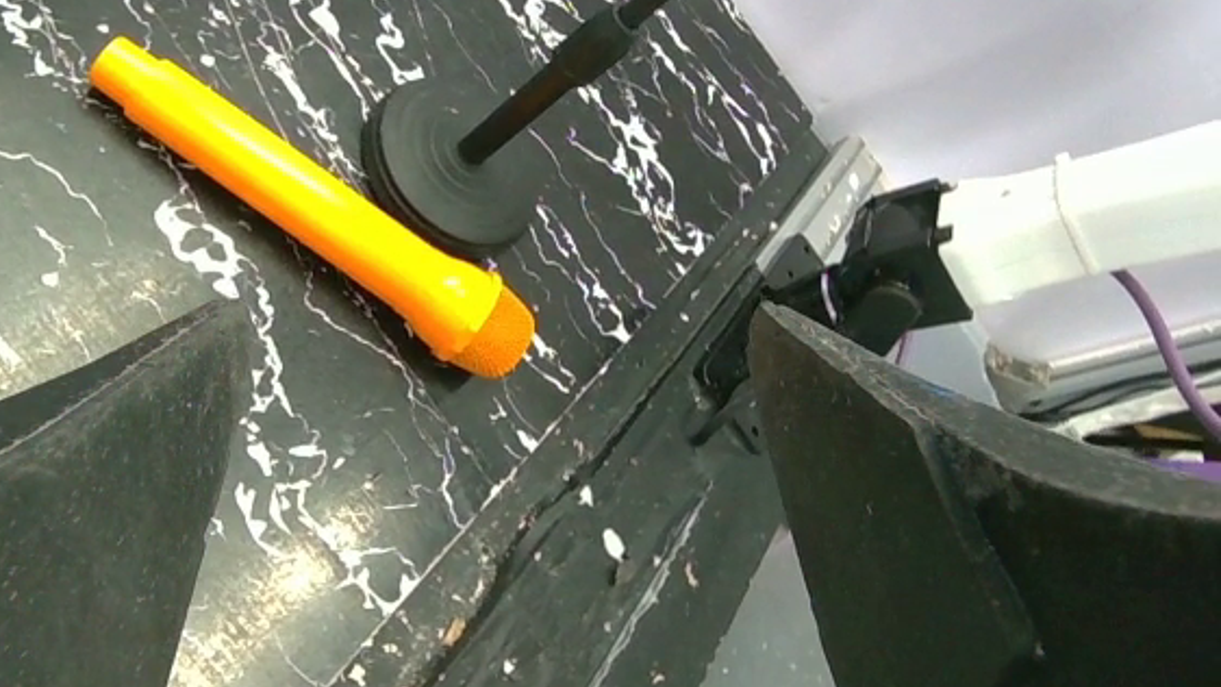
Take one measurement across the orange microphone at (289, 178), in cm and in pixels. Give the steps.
Real size ~ 23.3 cm
Endpoints: (112, 41), (521, 358)
Size in the image = sqrt((521 - 112)**2 + (358 - 41)**2) = 517 px
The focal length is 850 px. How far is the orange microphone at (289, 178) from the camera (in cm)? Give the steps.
Distance from the camera = focal length * real size / size in the image = 850 * 23.3 / 517 = 38.3 cm
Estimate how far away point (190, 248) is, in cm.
37.5
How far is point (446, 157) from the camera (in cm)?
46.1
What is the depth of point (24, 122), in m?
0.35
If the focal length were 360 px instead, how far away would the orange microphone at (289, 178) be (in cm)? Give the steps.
Distance from the camera = focal length * real size / size in the image = 360 * 23.3 / 517 = 16.2 cm
